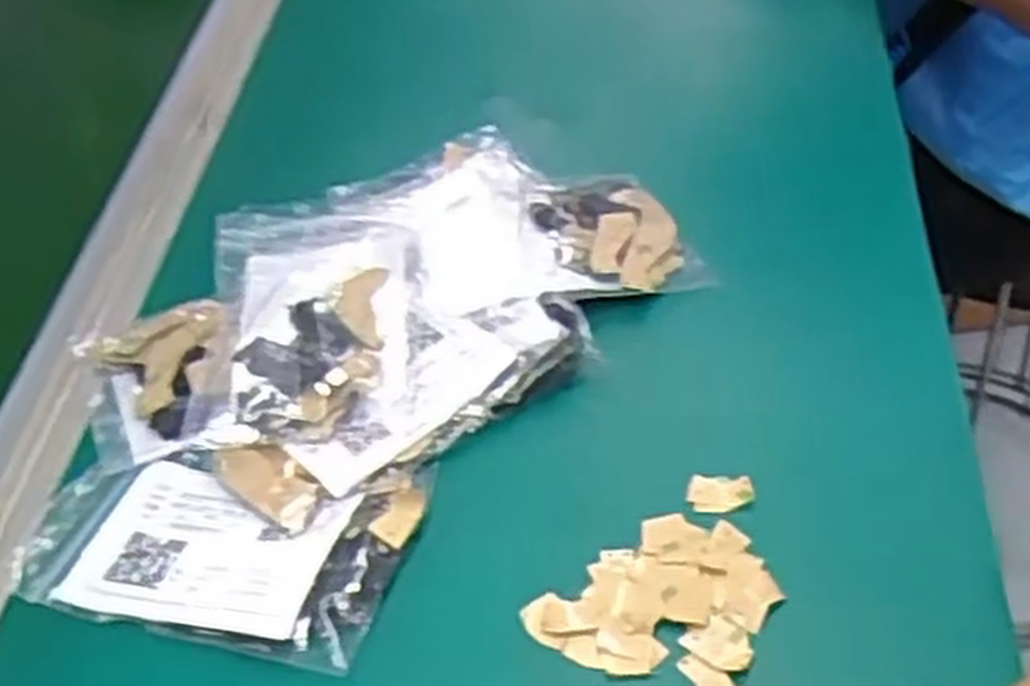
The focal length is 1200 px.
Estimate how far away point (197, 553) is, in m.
0.365
